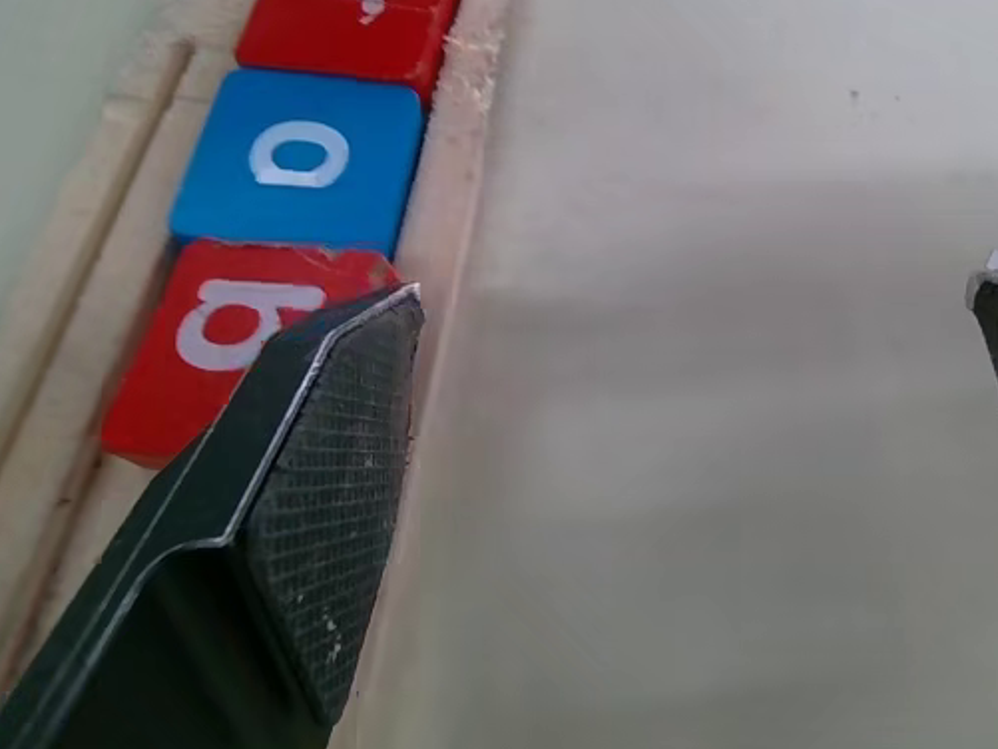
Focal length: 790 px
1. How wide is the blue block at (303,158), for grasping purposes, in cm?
3.4 centimetres.
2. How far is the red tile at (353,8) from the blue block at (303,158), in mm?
32 millimetres.
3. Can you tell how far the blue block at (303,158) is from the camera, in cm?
12.0 centimetres.
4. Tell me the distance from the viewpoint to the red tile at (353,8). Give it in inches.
5.3 inches.
